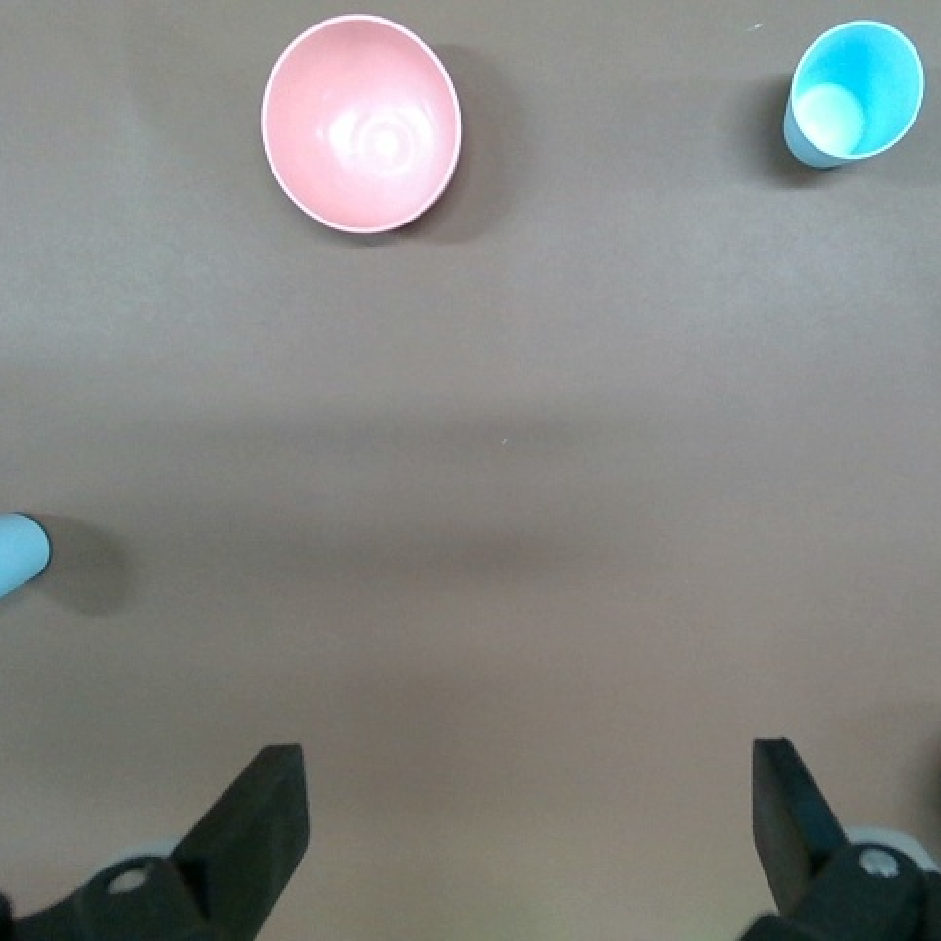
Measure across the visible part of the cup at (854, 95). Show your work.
Real size ≈ 8.5 cm
Edges: (792, 81), (918, 111)
Apparent size = √((918 − 792)² + (111 − 81)²) = 130 px
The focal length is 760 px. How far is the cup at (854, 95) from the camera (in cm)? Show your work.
Depth = focal length × real size / apparent size = 760 × 8.5 / 130 = 49.7 cm
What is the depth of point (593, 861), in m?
0.652
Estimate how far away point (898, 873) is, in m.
0.101
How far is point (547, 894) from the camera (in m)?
0.662
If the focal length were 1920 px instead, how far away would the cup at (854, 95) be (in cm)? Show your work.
Depth = focal length × real size / apparent size = 1920 × 8.5 / 130 = 125.5 cm
